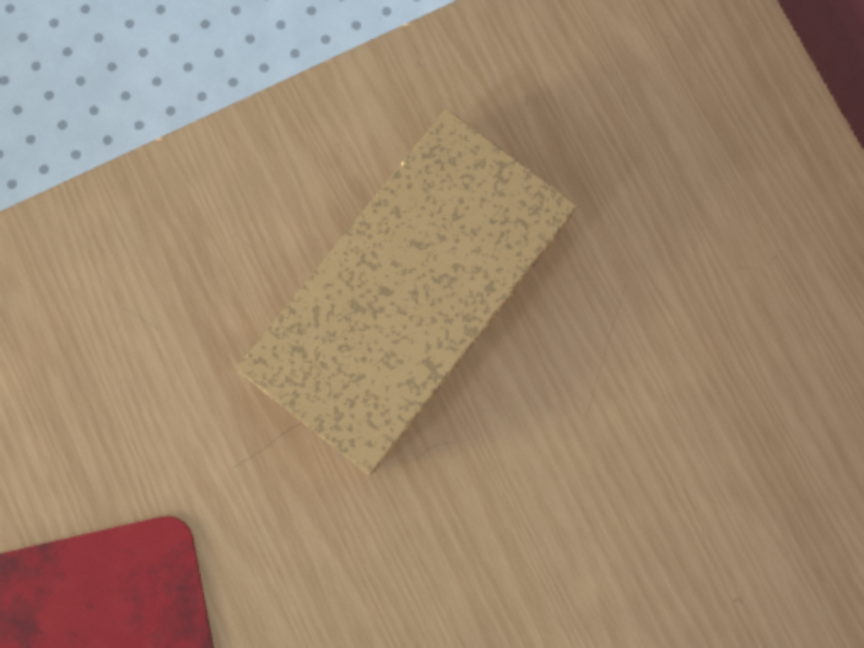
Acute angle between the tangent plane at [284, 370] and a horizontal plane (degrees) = 0
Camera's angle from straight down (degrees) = 7
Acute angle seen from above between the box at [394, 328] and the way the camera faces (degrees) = 38
